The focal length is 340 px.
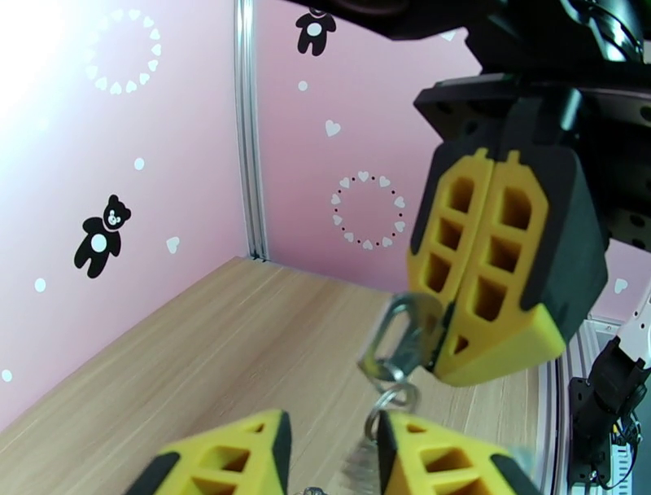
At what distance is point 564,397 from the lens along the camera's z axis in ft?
1.254

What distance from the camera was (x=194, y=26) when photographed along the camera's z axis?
551mm

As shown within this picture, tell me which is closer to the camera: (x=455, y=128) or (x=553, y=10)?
(x=553, y=10)

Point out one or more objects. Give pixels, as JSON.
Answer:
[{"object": "keyring", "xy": [382, 369]}]

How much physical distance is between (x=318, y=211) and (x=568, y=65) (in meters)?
0.719

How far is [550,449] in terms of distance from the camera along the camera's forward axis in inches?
12.32

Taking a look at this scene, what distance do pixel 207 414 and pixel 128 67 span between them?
58.8 cm

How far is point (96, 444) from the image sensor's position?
317 mm

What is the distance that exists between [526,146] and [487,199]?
1.9 centimetres

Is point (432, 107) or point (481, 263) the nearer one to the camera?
point (481, 263)

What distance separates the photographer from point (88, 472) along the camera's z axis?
0.272 m

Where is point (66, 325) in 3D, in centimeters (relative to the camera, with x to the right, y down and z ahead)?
(-45.7, 12.0, 43.4)

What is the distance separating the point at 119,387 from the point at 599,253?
0.578m

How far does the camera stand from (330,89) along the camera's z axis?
0.649 meters

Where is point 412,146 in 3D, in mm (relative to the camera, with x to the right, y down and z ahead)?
(154, -210, 624)

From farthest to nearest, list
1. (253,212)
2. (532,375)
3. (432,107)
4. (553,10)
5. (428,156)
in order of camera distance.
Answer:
(253,212)
(428,156)
(532,375)
(432,107)
(553,10)

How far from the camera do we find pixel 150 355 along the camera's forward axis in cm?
49.8

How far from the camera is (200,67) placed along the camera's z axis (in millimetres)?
606
